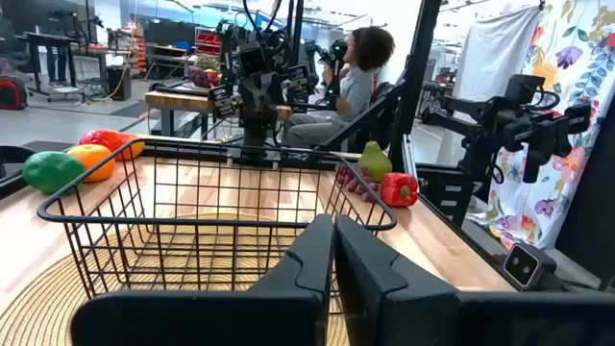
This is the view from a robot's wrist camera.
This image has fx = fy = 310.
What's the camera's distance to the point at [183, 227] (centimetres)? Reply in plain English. Estimated at 45.6cm.
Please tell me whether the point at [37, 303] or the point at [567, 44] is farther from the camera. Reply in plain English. The point at [567, 44] is more distant.
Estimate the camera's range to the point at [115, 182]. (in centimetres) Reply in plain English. It's 56.0cm away.
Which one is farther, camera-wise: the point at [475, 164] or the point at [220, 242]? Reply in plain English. Farther: the point at [475, 164]
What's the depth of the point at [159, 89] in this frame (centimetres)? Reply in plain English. It's roughly 175.7cm from the lens.
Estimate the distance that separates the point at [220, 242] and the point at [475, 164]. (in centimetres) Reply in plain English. Roughly 70.3cm in a straight line.
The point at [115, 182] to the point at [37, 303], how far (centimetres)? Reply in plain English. It's about 29.8cm.
